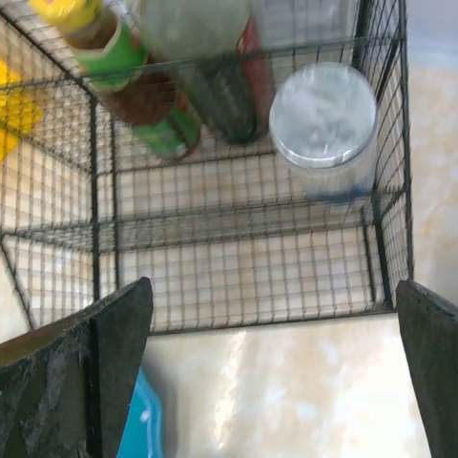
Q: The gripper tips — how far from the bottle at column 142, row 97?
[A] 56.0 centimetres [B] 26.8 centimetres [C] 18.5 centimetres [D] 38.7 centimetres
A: [C] 18.5 centimetres
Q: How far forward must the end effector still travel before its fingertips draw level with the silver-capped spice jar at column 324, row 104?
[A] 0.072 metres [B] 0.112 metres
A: [B] 0.112 metres
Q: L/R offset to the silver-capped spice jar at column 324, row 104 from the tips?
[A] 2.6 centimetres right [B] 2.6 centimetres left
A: [A] 2.6 centimetres right
